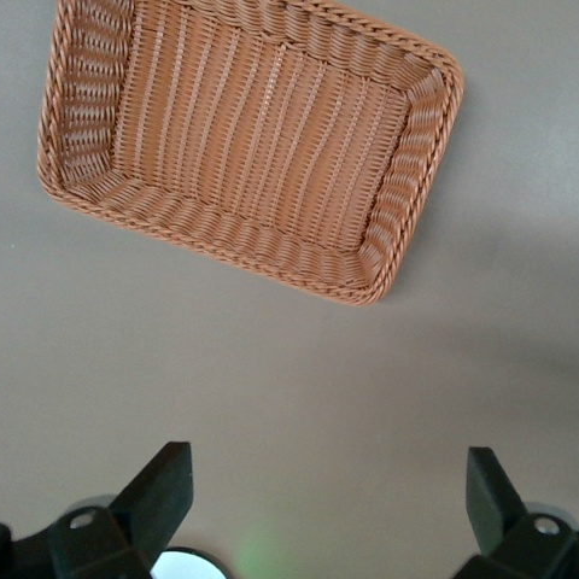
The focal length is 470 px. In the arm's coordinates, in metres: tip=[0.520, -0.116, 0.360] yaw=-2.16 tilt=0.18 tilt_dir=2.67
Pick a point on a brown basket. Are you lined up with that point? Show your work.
Brown basket: pixel (265, 135)
Going straight down, the gripper lands at: (342, 271)
Gap right in the picture ≈ -0.074 m
Gap up in the picture ≈ 0.137 m
Picture right, in the arm's axes = (cos(yaw), sin(yaw)) = (cos(-2.16), sin(-2.16)) = (-0.556, -0.831)
Picture up, in the arm's axes = (-sin(yaw), cos(yaw)) = (0.831, -0.556)
Move = gap right × picture right + gap up × picture up = -0.074 × (-0.556, -0.831) + 0.137 × (0.831, -0.556) = (0.155, -0.015) m
Target = tip + move = (0.520, -0.116) + (0.155, -0.015) = (0.675, -0.131) m
Length of the move = √(0.155² + (-0.015)²) = 0.156 m
Lined up (within 0.02 m)? 0.156 ≥ 0.02, so no
